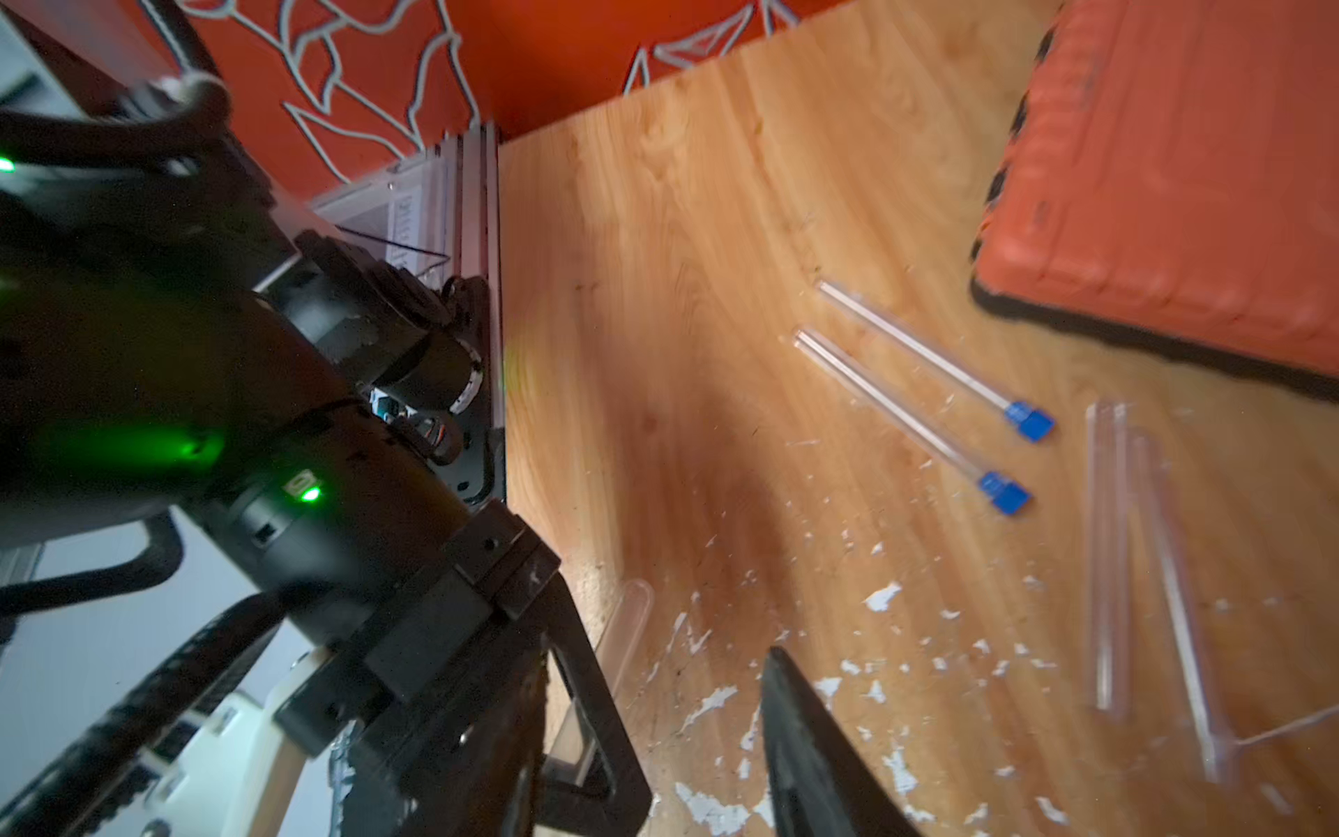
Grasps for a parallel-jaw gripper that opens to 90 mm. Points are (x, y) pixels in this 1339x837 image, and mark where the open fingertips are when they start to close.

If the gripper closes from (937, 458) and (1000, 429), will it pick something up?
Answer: No

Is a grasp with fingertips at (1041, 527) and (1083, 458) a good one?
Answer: No

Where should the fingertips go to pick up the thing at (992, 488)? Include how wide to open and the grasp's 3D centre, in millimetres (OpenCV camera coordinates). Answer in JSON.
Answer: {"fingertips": [[967, 506], [1035, 481]], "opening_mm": 38, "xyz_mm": [193, 45, 262]}

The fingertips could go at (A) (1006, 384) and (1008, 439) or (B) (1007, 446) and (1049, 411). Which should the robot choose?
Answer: B

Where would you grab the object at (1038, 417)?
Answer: [[986, 430], [1028, 392]]

